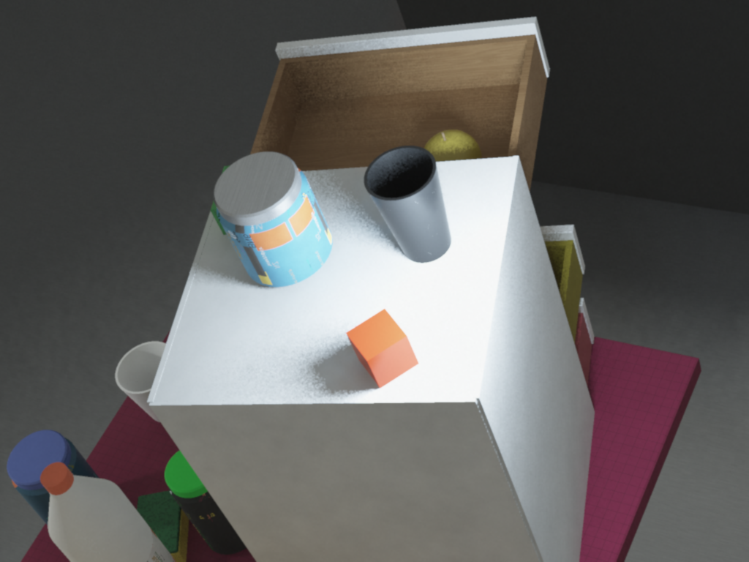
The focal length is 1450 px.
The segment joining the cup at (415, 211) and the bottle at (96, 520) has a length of 0.50 m.
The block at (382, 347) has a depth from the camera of 1.24 m.
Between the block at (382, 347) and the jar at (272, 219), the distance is 0.17 m.
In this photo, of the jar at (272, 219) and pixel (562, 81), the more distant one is pixel (562, 81).
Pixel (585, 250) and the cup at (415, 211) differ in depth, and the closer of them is the cup at (415, 211).
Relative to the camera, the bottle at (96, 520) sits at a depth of 1.51 m.
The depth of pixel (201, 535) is 1.72 m.
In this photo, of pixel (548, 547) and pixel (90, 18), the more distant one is pixel (90, 18).
